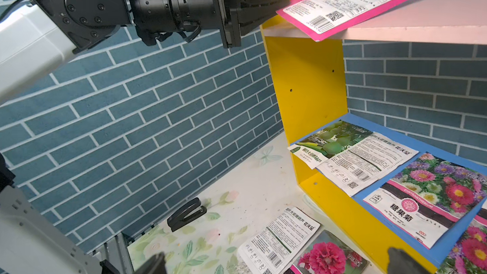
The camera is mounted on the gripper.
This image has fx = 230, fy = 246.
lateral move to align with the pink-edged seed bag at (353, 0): Right 104mm
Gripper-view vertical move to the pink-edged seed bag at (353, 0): Up
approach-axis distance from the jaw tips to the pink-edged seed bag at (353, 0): 271mm
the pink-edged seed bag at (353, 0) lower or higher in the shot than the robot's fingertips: Higher
